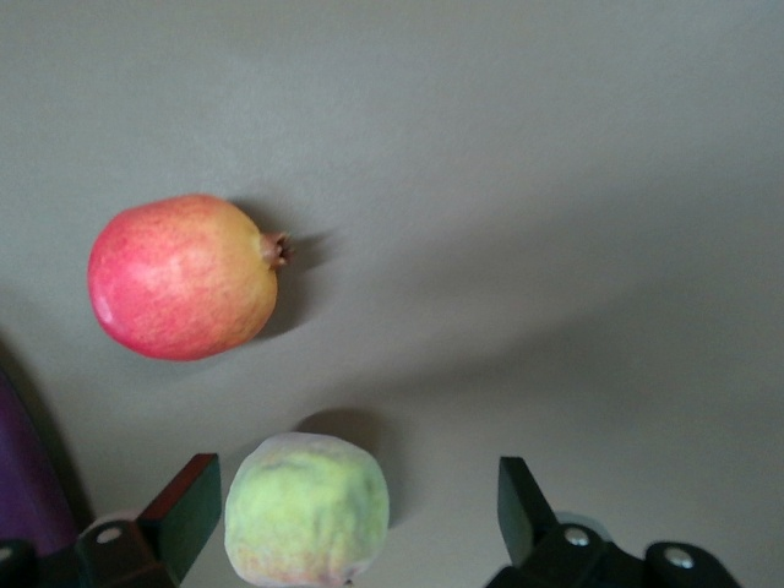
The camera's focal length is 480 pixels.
<question>How far off are the gripper fingertips from the pomegranate-like fruit at (184, 281)?</question>
<answer>Approx. 10 cm</answer>
